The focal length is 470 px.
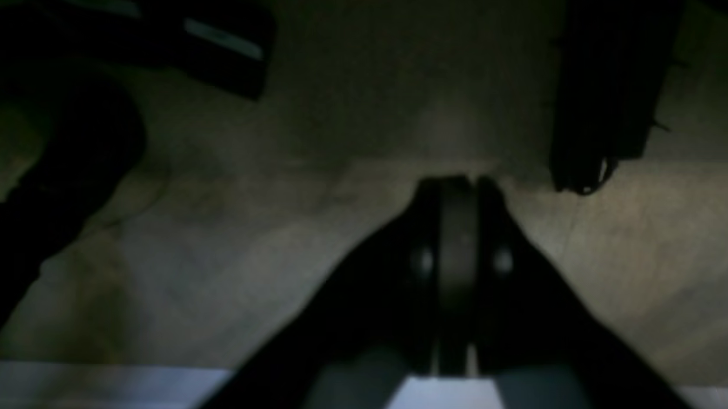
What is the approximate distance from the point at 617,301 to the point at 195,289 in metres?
0.858

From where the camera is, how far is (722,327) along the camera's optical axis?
0.864m

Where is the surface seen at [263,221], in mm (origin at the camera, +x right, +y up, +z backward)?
(-172, -33, -886)

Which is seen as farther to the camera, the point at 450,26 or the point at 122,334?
the point at 122,334

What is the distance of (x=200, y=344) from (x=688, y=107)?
109.6 cm

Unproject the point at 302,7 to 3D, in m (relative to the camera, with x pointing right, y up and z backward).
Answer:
(-0.075, 0.252, -0.647)

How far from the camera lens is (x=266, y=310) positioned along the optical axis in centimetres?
103.9

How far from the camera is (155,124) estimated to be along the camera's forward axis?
31.50 inches

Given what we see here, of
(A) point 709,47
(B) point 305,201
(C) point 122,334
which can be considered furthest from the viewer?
(C) point 122,334

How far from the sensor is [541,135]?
685 mm

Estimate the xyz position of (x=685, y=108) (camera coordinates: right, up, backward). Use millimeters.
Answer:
(463, 142, -625)

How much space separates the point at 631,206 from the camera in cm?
73.3

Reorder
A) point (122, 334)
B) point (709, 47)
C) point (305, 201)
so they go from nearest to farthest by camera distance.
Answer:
point (709, 47)
point (305, 201)
point (122, 334)

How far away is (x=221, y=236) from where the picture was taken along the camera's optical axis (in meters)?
0.925

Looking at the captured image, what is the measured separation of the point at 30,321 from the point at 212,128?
763 millimetres

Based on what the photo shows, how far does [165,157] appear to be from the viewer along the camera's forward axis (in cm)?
83.7

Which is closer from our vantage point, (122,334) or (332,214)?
(332,214)

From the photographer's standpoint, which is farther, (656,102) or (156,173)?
(156,173)

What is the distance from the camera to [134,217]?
0.933 metres

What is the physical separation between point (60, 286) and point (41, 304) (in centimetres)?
10.2

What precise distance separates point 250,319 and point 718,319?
0.995 metres

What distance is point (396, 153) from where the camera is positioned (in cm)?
75.1

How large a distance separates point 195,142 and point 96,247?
35.9 centimetres
